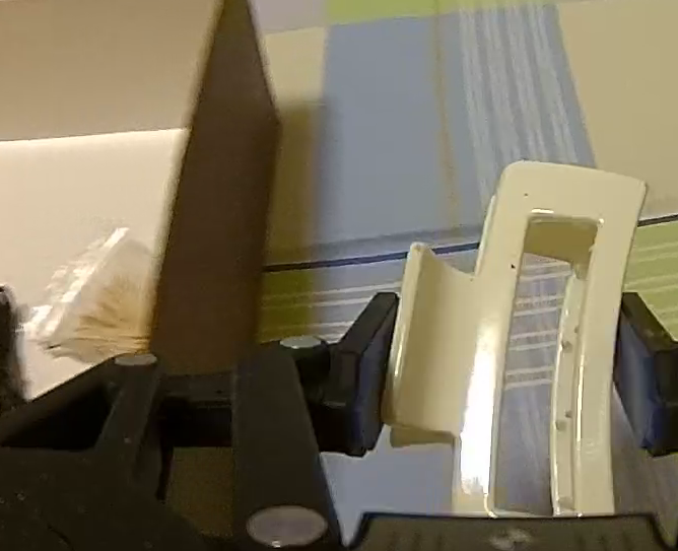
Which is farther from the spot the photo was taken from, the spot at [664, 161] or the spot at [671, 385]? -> The spot at [664, 161].
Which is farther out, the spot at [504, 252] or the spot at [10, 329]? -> The spot at [10, 329].
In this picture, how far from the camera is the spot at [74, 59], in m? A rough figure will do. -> 0.38m.
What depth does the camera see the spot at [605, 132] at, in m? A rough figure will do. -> 0.38m.
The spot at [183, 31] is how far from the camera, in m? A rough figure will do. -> 0.36m.
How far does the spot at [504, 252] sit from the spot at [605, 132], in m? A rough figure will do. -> 0.27m.
